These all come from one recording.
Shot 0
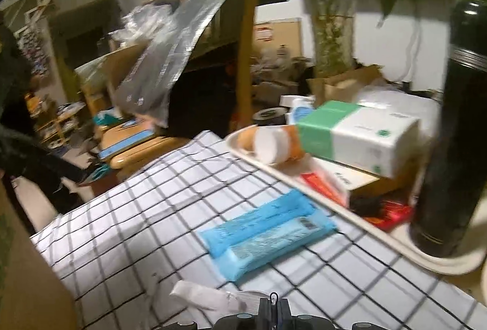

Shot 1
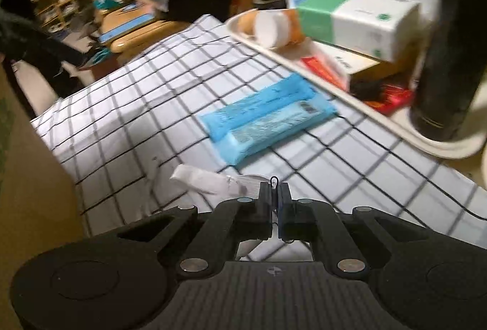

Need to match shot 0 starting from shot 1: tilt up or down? Up
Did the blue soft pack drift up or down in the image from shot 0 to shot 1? Up
